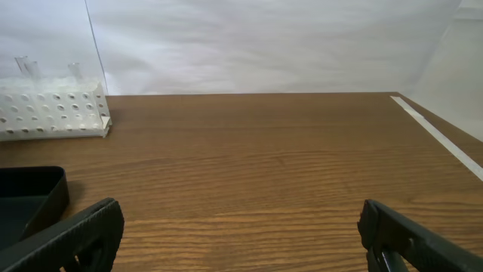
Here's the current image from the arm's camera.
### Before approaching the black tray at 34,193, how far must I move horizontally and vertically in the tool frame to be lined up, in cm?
Shift 26.9 cm left and 13.8 cm down.

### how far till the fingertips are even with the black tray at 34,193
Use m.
Still 0.166 m.

